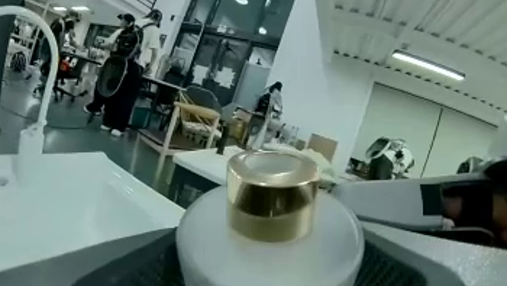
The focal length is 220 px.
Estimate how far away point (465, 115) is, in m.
3.92
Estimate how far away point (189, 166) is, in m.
0.93
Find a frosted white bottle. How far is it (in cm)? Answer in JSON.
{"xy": [270, 254], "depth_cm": 5.9}
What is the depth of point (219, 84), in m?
5.71
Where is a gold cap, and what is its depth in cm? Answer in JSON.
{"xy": [270, 186], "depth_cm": 5.6}
